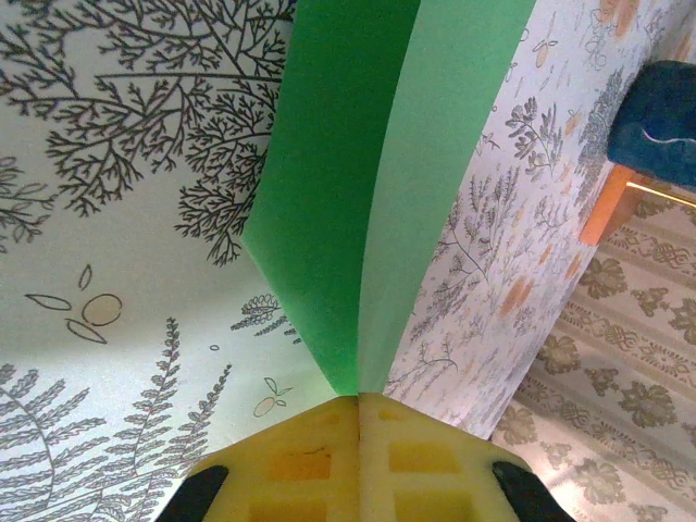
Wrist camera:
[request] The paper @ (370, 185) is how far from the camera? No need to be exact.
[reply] 0.08 metres
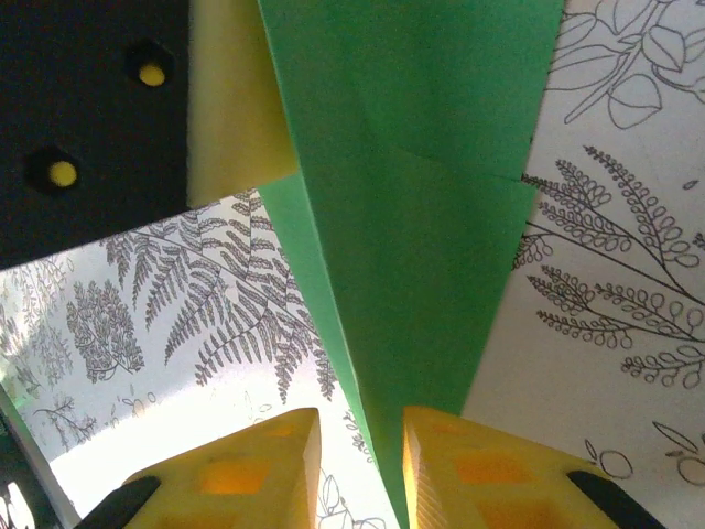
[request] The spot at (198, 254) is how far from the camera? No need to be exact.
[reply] 0.16 metres
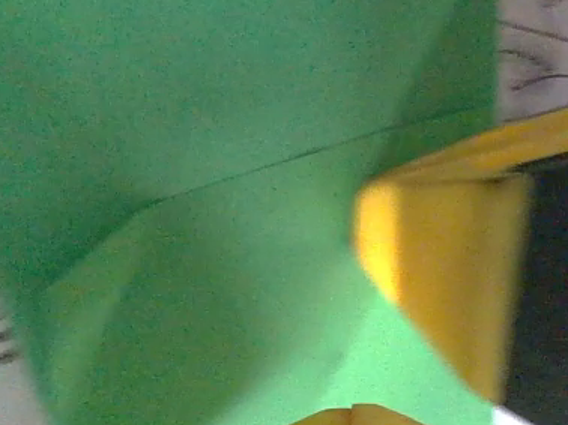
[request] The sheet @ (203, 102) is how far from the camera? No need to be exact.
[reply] 0.09 metres
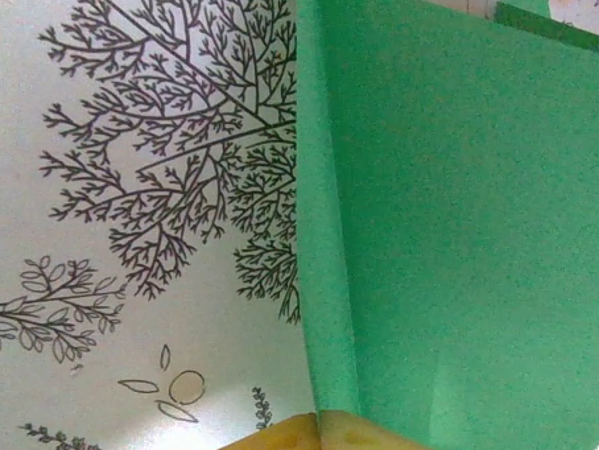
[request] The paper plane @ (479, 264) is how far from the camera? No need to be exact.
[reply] 0.12 metres
